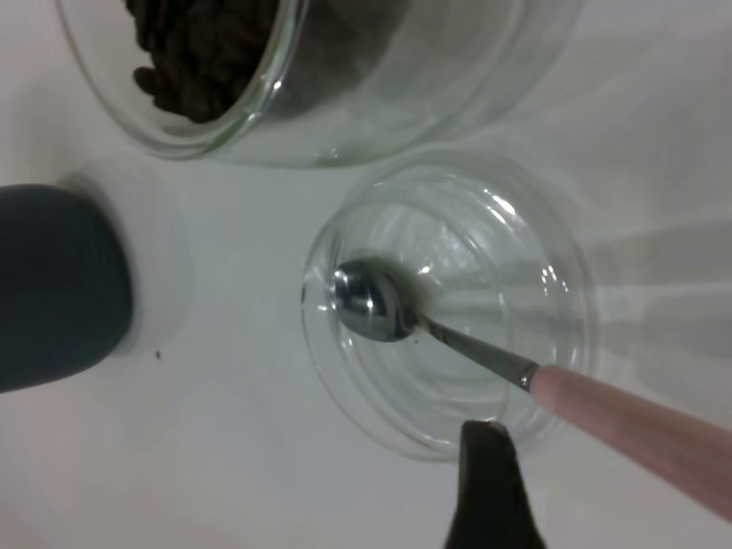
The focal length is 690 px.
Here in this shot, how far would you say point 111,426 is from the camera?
0.384 meters

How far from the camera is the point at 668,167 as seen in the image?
154 millimetres

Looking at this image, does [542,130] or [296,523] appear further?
[296,523]

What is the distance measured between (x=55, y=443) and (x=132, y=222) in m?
0.208

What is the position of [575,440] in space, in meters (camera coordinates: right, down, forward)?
(0.057, 0.043, 0.186)

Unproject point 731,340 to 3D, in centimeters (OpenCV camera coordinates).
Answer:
(8.1, 1.3, 15.3)

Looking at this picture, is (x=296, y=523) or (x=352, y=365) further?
(x=296, y=523)

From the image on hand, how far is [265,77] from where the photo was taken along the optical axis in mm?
118

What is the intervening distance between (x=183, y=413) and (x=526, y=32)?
23.4 cm

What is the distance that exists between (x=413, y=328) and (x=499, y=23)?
0.091 metres

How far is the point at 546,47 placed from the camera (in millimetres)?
166

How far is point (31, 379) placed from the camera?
1.016 ft

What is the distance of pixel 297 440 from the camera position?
0.271 m

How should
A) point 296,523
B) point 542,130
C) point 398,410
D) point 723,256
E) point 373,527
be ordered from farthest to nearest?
point 296,523, point 373,527, point 398,410, point 542,130, point 723,256

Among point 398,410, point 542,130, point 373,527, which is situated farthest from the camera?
point 373,527

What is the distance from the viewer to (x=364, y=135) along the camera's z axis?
20.9cm

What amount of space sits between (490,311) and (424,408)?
4.4cm

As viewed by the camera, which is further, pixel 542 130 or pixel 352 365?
pixel 352 365

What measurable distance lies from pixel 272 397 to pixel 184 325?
0.195ft

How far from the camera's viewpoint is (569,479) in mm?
191

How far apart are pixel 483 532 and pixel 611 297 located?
9.7cm

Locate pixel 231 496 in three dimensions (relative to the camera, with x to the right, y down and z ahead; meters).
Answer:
(-0.058, 0.098, 0.316)

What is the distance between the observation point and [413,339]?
0.216 metres
